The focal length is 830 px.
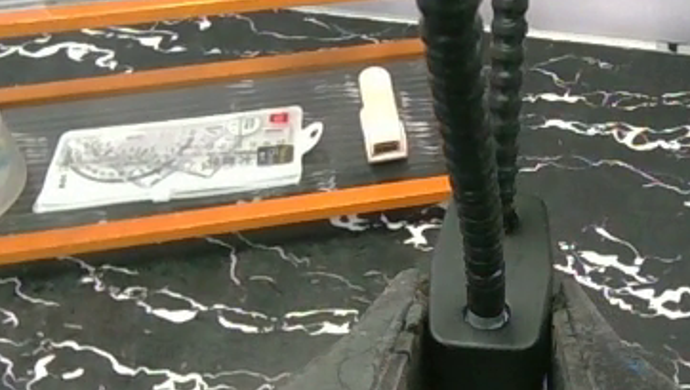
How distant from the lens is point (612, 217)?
1.787 feet

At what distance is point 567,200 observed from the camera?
0.563 meters

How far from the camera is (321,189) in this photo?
574 millimetres

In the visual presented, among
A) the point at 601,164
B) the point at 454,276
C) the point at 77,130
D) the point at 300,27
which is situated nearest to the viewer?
the point at 454,276

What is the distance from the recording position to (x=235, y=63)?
688mm

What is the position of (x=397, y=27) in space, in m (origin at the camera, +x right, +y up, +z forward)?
(0.050, 0.151, 0.749)

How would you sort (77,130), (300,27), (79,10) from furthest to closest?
(300,27), (77,130), (79,10)

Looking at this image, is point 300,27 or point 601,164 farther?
point 300,27

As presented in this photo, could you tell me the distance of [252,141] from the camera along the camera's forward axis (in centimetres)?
61.4

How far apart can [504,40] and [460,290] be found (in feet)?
0.122

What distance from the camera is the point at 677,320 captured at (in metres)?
0.476

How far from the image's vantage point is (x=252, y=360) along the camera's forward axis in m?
0.503

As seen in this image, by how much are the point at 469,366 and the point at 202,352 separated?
1.352ft

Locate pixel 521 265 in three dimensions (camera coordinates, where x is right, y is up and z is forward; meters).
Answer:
(0.027, -0.011, 0.123)

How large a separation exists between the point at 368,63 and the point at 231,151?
0.140 meters

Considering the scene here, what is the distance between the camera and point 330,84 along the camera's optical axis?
659 millimetres

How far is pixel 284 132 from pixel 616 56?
28.9cm

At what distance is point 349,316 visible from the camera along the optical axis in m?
0.517

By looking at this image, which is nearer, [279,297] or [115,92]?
[279,297]

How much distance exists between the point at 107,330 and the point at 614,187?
345 millimetres

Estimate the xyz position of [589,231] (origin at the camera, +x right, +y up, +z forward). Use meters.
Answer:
(0.165, -0.025, 0.538)

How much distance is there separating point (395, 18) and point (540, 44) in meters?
0.139

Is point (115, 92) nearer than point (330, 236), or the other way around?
point (330, 236)
